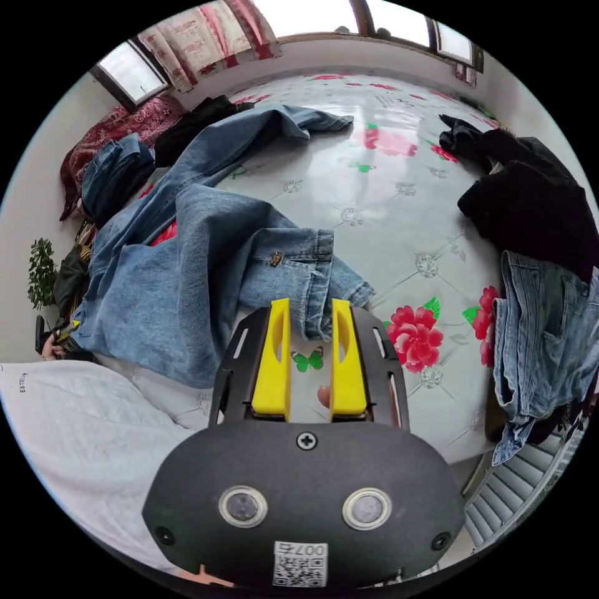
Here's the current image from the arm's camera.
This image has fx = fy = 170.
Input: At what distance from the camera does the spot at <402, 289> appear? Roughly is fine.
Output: Around 0.17 metres.
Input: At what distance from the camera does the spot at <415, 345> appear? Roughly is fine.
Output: Around 0.16 metres.
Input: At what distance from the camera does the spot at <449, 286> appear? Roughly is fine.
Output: Around 0.16 metres.
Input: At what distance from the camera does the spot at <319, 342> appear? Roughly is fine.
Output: Around 0.18 metres.
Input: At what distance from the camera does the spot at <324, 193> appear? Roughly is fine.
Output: Around 0.22 metres.
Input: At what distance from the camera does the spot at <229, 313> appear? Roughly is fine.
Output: Around 0.19 metres.
